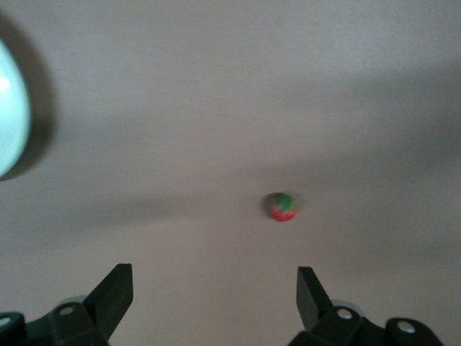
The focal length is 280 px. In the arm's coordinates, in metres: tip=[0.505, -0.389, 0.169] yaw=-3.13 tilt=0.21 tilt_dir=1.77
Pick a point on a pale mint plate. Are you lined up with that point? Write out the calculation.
Pale mint plate: at (15, 104)
Spot straight below the gripper: (217, 184)
Error right in the picture ~ -0.203 m
Error up in the picture ~ 0.098 m
Picture right, in the arm's axes = (cos(yaw), sin(yaw)) = (cos(-3.13), sin(-3.13)) = (-1.000, -0.012)
Picture up, in the arm's axes = (-sin(yaw), cos(yaw)) = (0.012, -1.000)
Move = error right * picture right + error up * picture up = -0.203 * (-1.000, -0.012) + 0.098 * (0.012, -1.000) = (0.204, -0.096) m
Goal = tip + move = (0.505, -0.389) + (0.204, -0.096) = (0.709, -0.485) m
Length of the move = sqrt(0.204**2 + (-0.096)**2) = 0.225 m
Lined up (within 0.02 m)? 0.225 >= 0.02, so no
